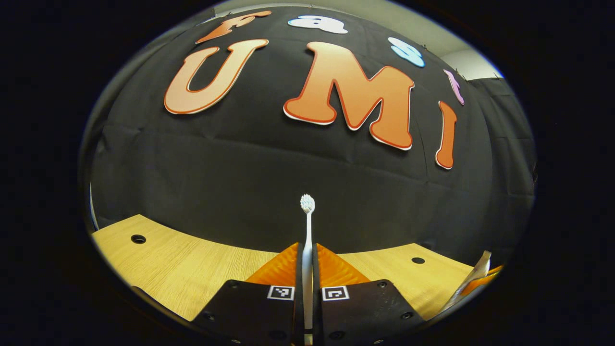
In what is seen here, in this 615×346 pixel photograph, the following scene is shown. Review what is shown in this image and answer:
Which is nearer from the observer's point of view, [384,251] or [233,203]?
[233,203]

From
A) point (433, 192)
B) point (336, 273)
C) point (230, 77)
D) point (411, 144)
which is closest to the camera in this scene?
point (336, 273)

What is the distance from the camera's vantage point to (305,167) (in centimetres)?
36.7

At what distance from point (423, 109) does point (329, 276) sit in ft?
2.133

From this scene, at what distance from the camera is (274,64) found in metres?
0.311

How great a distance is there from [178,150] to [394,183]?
0.639 m

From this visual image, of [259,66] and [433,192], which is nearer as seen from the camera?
[259,66]

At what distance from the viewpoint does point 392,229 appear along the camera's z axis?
452 millimetres

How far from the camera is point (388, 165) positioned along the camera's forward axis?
1.339ft

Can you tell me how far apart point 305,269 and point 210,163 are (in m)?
0.346

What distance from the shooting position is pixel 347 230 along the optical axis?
0.411 metres

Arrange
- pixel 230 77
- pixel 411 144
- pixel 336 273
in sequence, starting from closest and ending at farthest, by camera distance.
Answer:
pixel 336 273 < pixel 230 77 < pixel 411 144

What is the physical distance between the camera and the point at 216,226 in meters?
0.339

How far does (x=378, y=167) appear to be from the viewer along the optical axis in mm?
403

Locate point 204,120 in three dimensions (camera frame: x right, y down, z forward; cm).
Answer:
(-26.3, -15.7, 30.3)

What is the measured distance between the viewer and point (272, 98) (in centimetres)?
32.8

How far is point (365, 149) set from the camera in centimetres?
38.8

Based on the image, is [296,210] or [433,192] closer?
[296,210]

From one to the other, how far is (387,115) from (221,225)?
585mm

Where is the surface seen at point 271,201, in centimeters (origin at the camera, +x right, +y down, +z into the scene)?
(-8.8, 7.5, 36.2)

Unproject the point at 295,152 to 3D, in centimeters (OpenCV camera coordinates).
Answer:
(-2.9, -6.0, 35.7)

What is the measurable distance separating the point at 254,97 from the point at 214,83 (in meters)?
0.148

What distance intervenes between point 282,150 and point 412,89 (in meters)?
0.544
